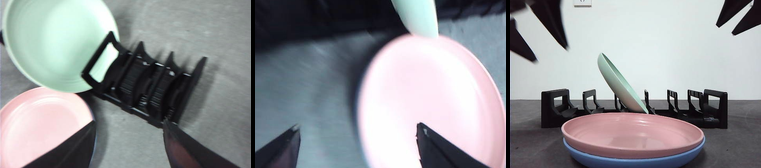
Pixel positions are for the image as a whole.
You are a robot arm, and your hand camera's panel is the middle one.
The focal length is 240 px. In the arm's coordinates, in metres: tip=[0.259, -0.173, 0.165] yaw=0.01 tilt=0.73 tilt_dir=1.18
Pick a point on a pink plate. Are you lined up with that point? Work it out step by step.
Pink plate: at (434, 115)
Where the gripper would land if it went straight down: (314, 141)
Offset right in the picture ≈ 0.149 m
Offset up in the picture ≈ 0.032 m
Picture right, in the arm's axes = (cos(yaw), sin(yaw)) = (cos(0.01), sin(0.01)) = (1.000, 0.010)
Picture up, in the arm's axes = (-sin(yaw), cos(yaw)) = (-0.010, 1.000)
Move = offset right · picture right + offset up · picture up = 0.149 · (1.000, 0.010) + 0.032 · (-0.010, 1.000) = (0.149, 0.033) m
Goal = tip + move = (0.259, -0.173) + (0.149, 0.033) = (0.408, -0.140) m
Length of the move = √(0.149² + 0.033²) = 0.153 m
Lined up (within 0.02 m)? 0.153 ≥ 0.02, so no
